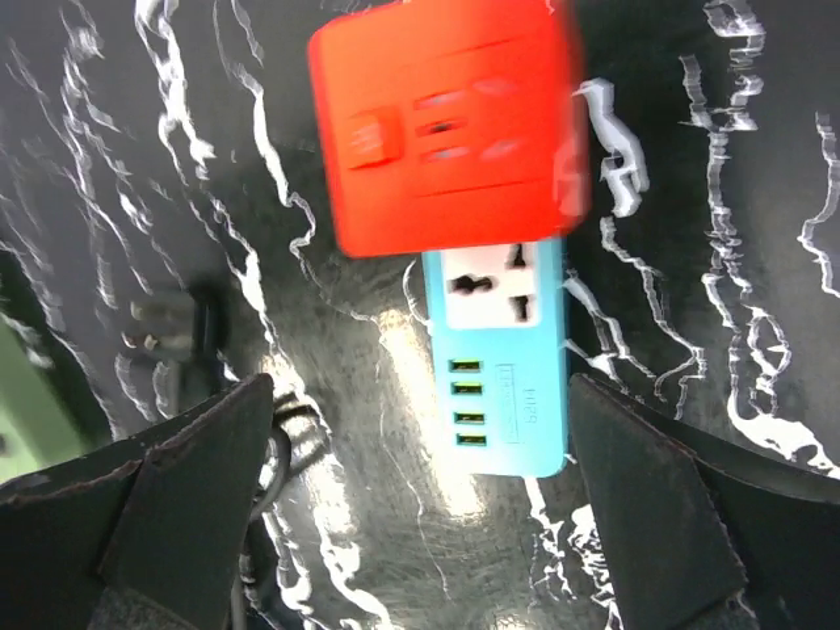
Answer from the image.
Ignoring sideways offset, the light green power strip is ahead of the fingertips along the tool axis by 6.4cm.
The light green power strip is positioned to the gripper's left.
